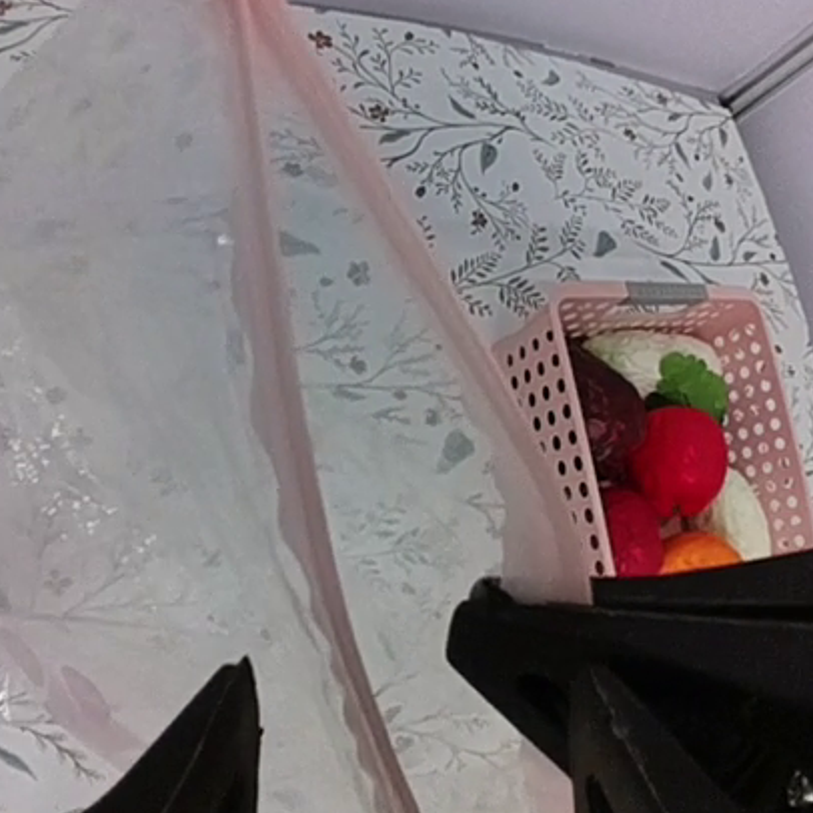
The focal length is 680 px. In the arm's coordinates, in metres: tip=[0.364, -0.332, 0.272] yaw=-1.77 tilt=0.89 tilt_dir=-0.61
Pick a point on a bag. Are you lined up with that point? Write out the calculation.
Bag: pixel (85, 469)
Spot straight below the gripper: (189, 614)
Error right in the picture ≈ -0.059 m
Error up in the picture ≈ 0.070 m
Picture right, in the arm's axes = (cos(yaw), sin(yaw)) = (cos(-1.77), sin(-1.77)) = (-0.198, -0.980)
Picture up, in the arm's axes = (-sin(yaw), cos(yaw)) = (0.980, -0.198)
Move = error right × picture right + error up × picture up = -0.059 × (-0.198, -0.980) + 0.070 × (0.980, -0.198) = (0.080, 0.044) m
Goal = tip + move = (0.364, -0.332) + (0.080, 0.044) = (0.444, -0.288) m
Length of the move = √(0.080² + 0.044²) = 0.091 m
Lined up (within 0.02 m)? 0.091 ≥ 0.02, so no
